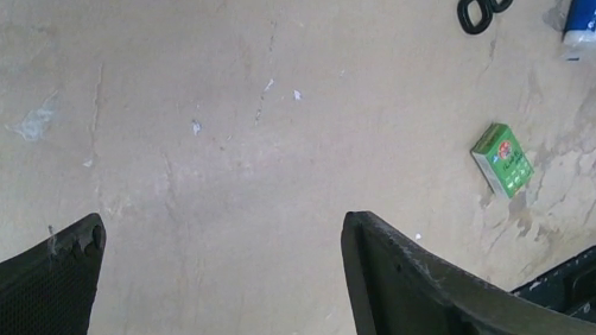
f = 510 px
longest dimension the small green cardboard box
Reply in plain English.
Estimated 0.058 m.
